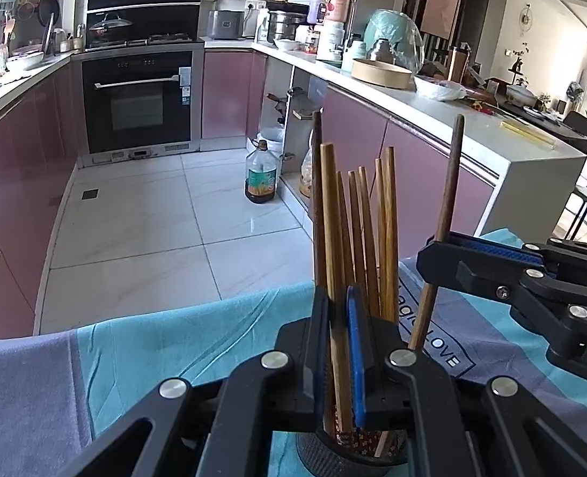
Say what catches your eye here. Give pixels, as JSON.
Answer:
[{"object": "light chopstick", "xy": [330, 208]}]

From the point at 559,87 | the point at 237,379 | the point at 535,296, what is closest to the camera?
the point at 237,379

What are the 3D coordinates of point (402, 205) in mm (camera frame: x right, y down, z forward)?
(306, -90, 891)

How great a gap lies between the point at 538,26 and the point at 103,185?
17.630 feet

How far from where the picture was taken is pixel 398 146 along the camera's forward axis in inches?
33.61

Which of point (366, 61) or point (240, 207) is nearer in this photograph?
point (366, 61)

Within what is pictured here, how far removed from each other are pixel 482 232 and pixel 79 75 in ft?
6.870

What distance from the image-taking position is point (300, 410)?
0.066 meters

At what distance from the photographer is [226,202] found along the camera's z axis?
66.36 inches

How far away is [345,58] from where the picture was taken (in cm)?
124.0

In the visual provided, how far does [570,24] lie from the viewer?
114.99 inches

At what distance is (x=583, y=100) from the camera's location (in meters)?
3.440

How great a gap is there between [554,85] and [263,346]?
595.8 centimetres

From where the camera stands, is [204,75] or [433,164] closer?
[433,164]

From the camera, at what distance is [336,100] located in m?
1.105

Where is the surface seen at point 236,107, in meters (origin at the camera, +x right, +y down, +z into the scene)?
(-0.393, -0.848, 2.032)

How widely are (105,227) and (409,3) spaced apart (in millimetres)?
3037

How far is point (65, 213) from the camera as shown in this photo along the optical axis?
145.0 cm
